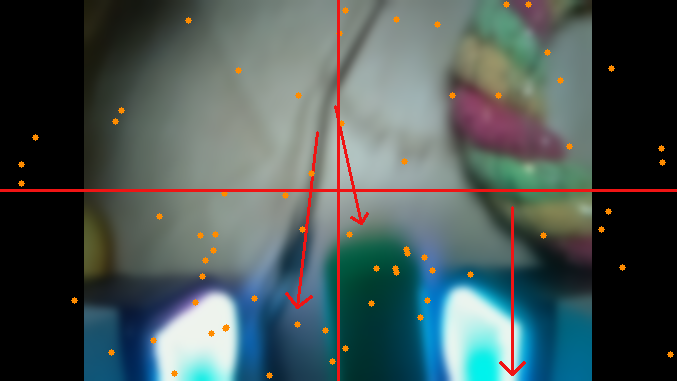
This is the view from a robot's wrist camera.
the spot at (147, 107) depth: 0.086 metres
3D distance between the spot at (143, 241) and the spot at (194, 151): 0.034 metres
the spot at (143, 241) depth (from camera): 0.085 metres
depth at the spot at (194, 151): 0.087 metres
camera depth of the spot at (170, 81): 0.086 metres
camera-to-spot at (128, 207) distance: 0.086 metres
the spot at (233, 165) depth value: 0.087 metres
